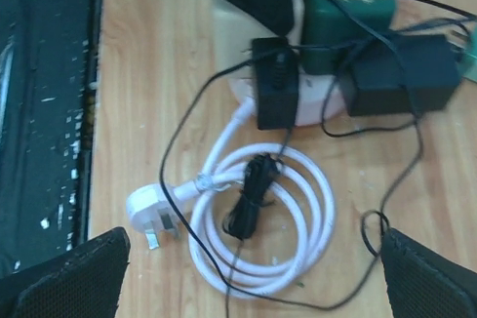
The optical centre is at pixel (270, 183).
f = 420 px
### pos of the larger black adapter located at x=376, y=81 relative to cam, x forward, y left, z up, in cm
(26.0, -6.6, 6.4)

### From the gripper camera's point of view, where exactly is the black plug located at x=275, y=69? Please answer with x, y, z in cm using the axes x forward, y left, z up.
(25.2, -0.3, 6.9)

